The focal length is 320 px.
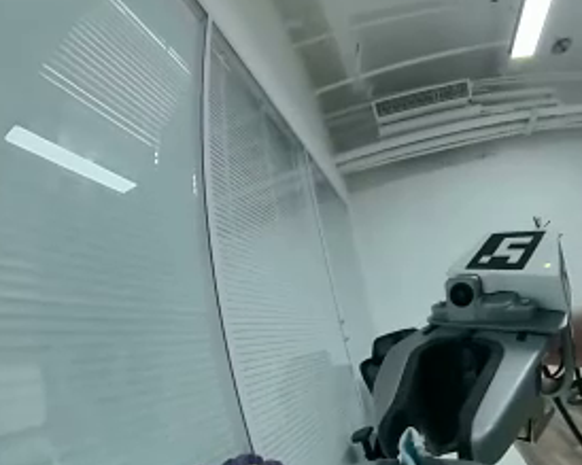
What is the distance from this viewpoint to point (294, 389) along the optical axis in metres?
1.042

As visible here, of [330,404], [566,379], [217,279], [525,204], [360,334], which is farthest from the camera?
[525,204]

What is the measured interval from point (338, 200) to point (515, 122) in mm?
1816

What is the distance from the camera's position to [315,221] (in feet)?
6.317

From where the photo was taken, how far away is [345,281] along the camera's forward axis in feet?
7.024

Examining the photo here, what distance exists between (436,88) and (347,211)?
131.7 centimetres

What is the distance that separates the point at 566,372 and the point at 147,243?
76.5 centimetres

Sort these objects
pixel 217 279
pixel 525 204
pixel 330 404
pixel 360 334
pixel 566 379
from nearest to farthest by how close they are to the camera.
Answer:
pixel 566 379 → pixel 217 279 → pixel 330 404 → pixel 360 334 → pixel 525 204

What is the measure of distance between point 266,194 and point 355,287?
1.259 m

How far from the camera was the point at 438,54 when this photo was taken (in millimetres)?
2265

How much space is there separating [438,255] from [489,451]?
2.860 m

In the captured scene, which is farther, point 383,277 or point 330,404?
point 383,277

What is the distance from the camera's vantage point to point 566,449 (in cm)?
113.6

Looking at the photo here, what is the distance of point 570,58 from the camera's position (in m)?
2.150

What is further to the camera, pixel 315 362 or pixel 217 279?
pixel 315 362

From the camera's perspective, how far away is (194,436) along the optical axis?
2.023 feet

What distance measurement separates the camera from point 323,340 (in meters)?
1.456

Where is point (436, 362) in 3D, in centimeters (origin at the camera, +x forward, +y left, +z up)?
(18.4, -9.3, -8.5)

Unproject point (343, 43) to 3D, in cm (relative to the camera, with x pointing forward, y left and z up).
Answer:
(241.8, -31.3, 147.9)

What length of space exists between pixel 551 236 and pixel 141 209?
0.759m

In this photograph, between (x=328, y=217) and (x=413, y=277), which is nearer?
(x=328, y=217)

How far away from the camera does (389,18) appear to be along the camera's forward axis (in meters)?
2.246

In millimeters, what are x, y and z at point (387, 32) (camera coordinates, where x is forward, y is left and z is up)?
(2375, -646, 1620)
